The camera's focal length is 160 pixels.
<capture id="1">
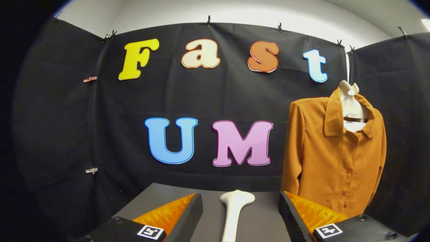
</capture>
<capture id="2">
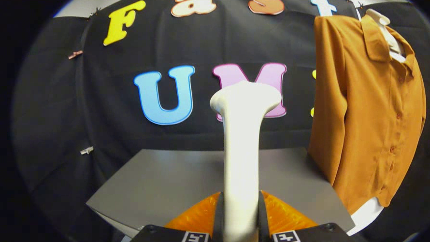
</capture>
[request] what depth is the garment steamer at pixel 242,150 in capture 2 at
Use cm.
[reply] 13.6 centimetres.
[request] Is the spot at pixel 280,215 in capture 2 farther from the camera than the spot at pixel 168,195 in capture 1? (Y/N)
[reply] N.
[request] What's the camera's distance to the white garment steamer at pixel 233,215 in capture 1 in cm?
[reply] 36.3 centimetres.
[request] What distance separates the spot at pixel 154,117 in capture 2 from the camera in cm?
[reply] 78.7 centimetres.
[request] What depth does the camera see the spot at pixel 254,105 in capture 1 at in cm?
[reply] 91.0 centimetres.
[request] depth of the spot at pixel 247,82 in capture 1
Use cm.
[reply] 90.6 centimetres.
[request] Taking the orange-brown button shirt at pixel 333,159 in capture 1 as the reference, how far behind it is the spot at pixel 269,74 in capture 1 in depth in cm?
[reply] 55.8 centimetres.
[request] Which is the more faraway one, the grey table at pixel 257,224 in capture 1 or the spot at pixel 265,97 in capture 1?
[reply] The spot at pixel 265,97 in capture 1.
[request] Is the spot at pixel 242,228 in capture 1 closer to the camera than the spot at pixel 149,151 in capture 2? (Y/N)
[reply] Y.
